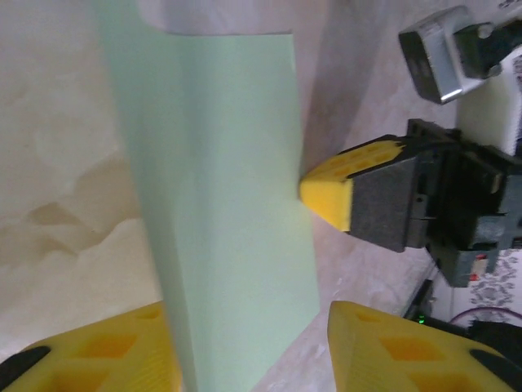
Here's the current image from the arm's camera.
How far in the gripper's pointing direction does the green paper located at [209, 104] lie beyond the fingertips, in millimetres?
80 mm.
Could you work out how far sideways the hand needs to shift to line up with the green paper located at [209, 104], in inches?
Something like 0.9 in to the left.
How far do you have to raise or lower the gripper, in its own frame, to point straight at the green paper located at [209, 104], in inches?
Shift 1.8 in up.
